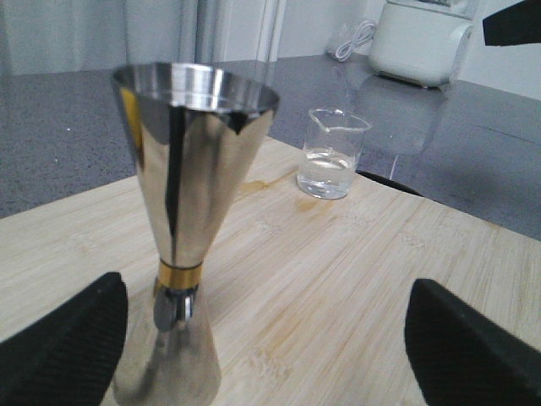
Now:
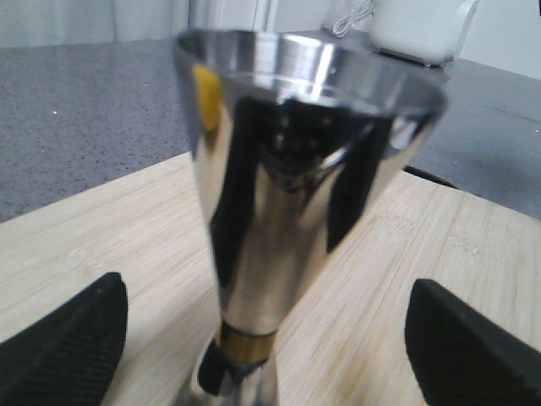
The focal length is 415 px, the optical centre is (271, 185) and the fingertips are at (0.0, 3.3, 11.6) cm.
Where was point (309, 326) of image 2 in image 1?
[259, 295]
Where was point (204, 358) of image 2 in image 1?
[153, 292]
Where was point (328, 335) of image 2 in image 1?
[273, 301]
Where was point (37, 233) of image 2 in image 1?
[45, 221]
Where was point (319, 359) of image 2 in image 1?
[261, 318]
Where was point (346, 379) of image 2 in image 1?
[280, 333]
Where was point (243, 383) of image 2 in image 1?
[179, 306]
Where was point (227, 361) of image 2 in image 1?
[166, 290]
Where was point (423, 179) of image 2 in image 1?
[388, 187]
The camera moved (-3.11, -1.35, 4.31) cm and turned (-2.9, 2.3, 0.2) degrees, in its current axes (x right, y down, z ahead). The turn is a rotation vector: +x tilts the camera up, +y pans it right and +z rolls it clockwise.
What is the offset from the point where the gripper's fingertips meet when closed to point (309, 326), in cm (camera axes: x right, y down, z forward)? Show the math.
In image 1: (259, 295)
Lens distortion: small
Corrected for the turn = (259, 295) rotated by (2.9, -2.3, -0.2) degrees = (243, 273)
Shift in x = 243 - 309 = -66 px
Pixels from centre = 243 - 271 = -28 px
Depth = (focal length · move right - pixels from centre · move ahead) / shift = (415 · (-3.11) - (-28) · 4.31) / (-66) = (-1290.65 - (-120.68)) / (-66) = -1169.97 / (-66) = 17.7 cm
Right of the camera = (x - centre x) · depth / focal length = (309 - 271) · 17.7 / 415 = 1.6 cm
Down from the camera = (y - centre y) · depth / focal length = (326 - 185) · 17.7 / 415 = 6.0 cm
From the fingertips = (right, down, depth) - fingertips = (1.6, 6.0, 17.7) - (0.0, 3.3, 11.6) = (1.6, 2.7, 6.1) cm
Would closing now pinch that exact spot? no
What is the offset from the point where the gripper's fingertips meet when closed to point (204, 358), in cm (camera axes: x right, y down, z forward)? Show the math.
In image 1: (153, 292)
Lens distortion: small
Corrected for the turn = (153, 292) rotated by (2.9, -2.3, -0.2) degrees = (137, 271)
Shift in y = 271 - 358 = -87 px
Pixels from centre = 271 - 185 = 86 px
Depth = (focal length · move down - pixels from centre · move ahead) / shift = (415 · (-1.35) - 86 · 4.31) / (-87) = (-560.25 - 370.66) / (-87) = -930.91 / (-87) = 10.7 cm
Right of the camera = (x - centre x) · depth / focal length = (204 - 271) · 10.7 / 415 = -1.7 cm
Down from the camera = (y - centre y) · depth / focal length = (358 - 185) · 10.7 / 415 = 4.5 cm
From the fingertips = (right, down, depth) - fingertips = (-1.7, 4.5, 10.7) - (0.0, 3.3, 11.6) = (-1.7, 1.2, -0.9) cm
Would closing now pinch that exact spot? yes
